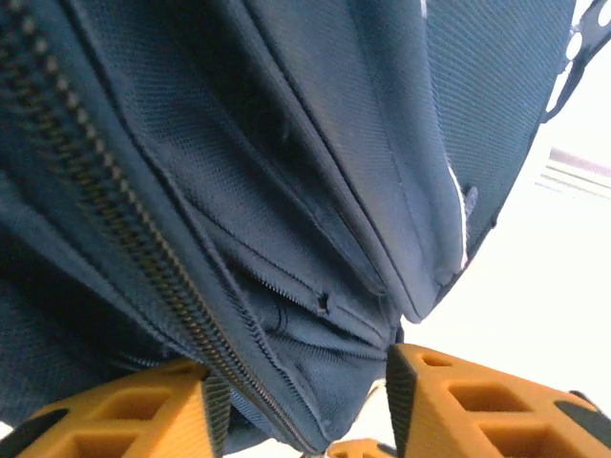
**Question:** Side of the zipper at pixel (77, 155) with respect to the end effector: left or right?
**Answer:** left

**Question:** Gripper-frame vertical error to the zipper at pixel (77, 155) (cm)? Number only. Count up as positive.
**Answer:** +5.9

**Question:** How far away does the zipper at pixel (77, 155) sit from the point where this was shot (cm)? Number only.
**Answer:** 4.8

